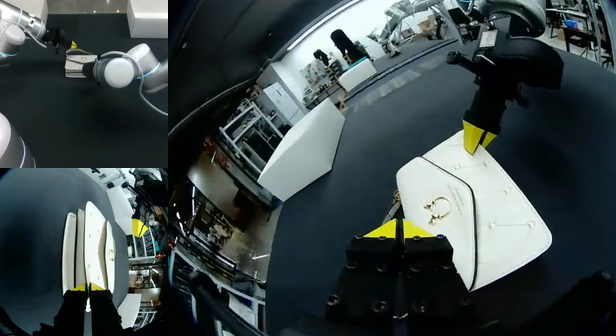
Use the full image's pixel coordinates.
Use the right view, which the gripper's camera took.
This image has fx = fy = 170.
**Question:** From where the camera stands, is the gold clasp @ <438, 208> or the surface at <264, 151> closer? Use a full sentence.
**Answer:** Comparing the gold clasp @ <438, 208> and the surface at <264, 151>, the smaller distance from the camera belongs to the gold clasp @ <438, 208>.

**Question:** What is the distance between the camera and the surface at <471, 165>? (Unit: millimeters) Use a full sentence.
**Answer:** The range from the camera to the surface at <471, 165> is 198 mm.

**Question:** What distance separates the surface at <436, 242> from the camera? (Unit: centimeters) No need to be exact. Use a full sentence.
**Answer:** The distance between the lens and the surface at <436, 242> is 9 cm.

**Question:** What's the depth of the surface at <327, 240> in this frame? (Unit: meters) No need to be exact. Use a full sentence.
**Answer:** Along the camera's viewing axis, the surface at <327, 240> is 0.32 m out.

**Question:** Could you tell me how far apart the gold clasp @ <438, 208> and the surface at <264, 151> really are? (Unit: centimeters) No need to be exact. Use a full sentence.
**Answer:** As the crow flies, the gold clasp @ <438, 208> to the surface at <264, 151> is 395 cm.

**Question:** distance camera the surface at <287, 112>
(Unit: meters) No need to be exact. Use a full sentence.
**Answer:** The surface at <287, 112> lies at roughly 3.98 m from the camera.

